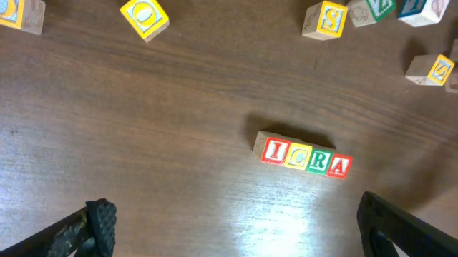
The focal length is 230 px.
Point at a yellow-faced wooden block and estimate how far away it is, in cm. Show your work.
Pixel: (298, 155)
Opposite edges: (294, 168), (301, 143)
Apparent size = √((301 − 294)² + (168 − 143)²) = 26 px
True size ≈ 3.1 cm
Depth = focal length × true size ÷ apparent size = 230 × 3.1 ÷ 26 = 27.4 cm
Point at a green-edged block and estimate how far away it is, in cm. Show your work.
Pixel: (322, 155)
Opposite edges: (316, 173), (323, 150)
Apparent size = √((323 − 316)² + (173 − 150)²) = 24 px
True size ≈ 3.0 cm
Depth = focal length × true size ÷ apparent size = 230 × 3.0 ÷ 24 = 28.8 cm
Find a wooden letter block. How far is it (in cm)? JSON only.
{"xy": [422, 11], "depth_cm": 26.8}
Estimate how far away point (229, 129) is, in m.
0.279
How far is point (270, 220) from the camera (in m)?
0.323
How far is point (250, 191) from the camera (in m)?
0.305
